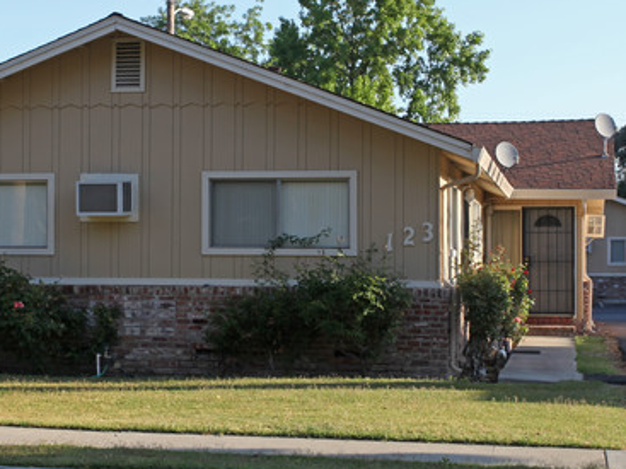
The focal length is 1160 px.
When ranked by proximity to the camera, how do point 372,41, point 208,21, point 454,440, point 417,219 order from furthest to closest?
point 208,21 > point 372,41 > point 417,219 > point 454,440

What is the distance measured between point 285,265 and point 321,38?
26192 millimetres

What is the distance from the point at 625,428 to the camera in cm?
1095

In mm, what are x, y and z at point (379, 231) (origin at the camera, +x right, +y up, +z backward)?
(843, 46, -14918)

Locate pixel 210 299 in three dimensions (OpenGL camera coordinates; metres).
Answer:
(-1.33, -0.84, -15.02)

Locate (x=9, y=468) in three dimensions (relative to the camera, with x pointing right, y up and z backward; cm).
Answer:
(-232, -179, -881)

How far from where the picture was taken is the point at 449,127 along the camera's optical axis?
27442mm

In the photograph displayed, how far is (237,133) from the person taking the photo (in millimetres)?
15124

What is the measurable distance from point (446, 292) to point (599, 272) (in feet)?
95.5

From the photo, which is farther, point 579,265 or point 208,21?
point 208,21

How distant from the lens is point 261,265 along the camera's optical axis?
15.0 metres

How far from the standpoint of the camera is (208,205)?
15.1 meters

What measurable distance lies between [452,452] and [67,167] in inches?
303

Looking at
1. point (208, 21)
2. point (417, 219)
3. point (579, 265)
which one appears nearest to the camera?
point (417, 219)

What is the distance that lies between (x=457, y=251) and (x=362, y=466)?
8.76 meters

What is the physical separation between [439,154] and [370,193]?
39.0 inches

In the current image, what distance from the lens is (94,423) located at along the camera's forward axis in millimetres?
10725

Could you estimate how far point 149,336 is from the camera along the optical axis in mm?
15170

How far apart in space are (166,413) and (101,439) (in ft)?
4.64

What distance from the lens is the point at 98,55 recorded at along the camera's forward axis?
15378 mm

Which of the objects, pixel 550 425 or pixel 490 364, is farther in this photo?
pixel 490 364

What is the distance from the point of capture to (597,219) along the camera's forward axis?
26.2m

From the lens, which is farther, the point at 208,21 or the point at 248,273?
the point at 208,21
